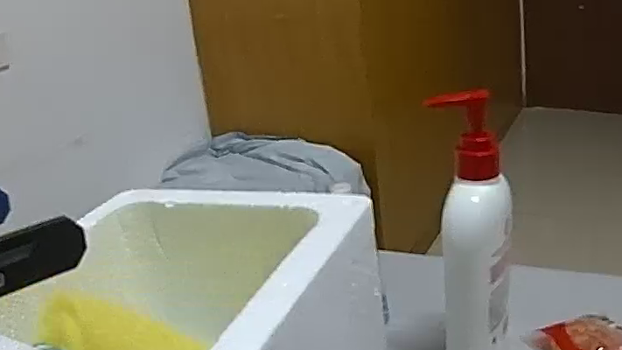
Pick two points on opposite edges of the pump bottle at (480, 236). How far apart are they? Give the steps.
True span ≈ 4.6 cm
Edge pixels: (439, 239), (511, 234)
Apparent span = √((511 - 439)² + (239 - 234)²) = 72 px
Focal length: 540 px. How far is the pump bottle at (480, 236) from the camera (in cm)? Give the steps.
Distance from the camera = focal length × true span / apparent span = 540 × 4.6 / 72 = 34.5 cm
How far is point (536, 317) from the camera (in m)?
0.428
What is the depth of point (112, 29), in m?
1.261
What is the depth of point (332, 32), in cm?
138.7
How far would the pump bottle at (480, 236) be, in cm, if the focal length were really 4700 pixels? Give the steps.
Distance from the camera = focal length × true span / apparent span = 4700 × 4.6 / 72 = 300.3 cm
